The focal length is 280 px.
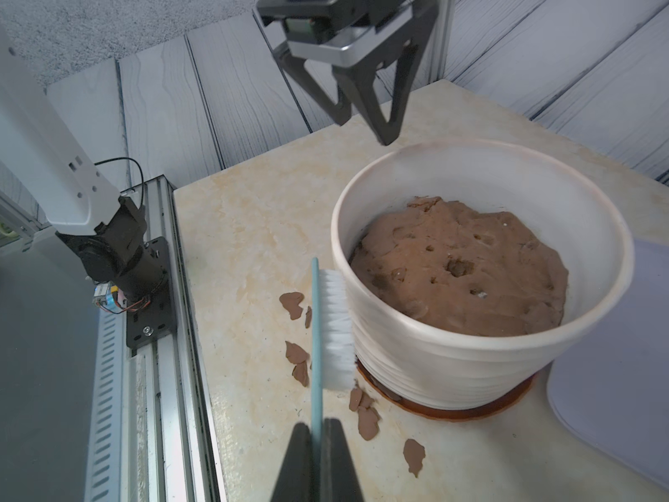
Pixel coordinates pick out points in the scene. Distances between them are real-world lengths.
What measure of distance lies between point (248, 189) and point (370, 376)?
1.320 feet

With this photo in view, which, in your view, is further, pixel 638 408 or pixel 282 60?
pixel 638 408

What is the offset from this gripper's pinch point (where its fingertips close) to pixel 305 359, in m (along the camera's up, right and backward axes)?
(-0.068, -0.029, -0.241)

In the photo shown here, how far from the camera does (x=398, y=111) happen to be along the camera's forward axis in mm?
212

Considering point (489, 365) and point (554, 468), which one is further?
point (554, 468)

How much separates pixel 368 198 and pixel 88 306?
0.47m

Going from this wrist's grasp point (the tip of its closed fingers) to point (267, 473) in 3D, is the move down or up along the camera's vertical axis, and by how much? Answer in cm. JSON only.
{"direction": "down", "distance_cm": 15.5}

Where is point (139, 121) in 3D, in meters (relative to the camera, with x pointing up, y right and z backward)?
(0.271, -0.444, -0.607)

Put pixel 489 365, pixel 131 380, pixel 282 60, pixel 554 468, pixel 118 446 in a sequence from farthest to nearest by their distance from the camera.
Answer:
pixel 131 380 > pixel 118 446 > pixel 554 468 > pixel 282 60 > pixel 489 365

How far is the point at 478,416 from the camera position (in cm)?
28.1

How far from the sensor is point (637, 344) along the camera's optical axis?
312 mm

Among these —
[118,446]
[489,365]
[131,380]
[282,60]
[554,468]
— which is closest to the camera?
[489,365]

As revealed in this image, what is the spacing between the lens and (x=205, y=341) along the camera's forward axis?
1.195 ft

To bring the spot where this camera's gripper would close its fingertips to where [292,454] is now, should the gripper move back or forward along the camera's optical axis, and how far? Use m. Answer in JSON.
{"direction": "back", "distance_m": 0.020}

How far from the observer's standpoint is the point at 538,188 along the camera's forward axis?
10.43 inches

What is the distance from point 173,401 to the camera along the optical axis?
0.32m

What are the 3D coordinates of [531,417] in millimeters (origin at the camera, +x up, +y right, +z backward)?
(-149, 188, -282)

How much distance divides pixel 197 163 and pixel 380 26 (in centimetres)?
60.3

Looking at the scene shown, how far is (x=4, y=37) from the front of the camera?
0.22 m

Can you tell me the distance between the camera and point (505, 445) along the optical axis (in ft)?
0.89

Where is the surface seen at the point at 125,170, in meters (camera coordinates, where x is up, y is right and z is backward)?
(0.170, -0.475, -0.601)

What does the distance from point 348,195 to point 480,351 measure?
15.1 centimetres

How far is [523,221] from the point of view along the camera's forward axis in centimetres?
27.9

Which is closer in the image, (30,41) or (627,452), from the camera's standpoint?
(627,452)

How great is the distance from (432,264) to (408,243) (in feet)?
0.10

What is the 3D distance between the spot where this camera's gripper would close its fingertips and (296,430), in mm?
12

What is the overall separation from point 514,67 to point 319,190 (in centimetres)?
44.4
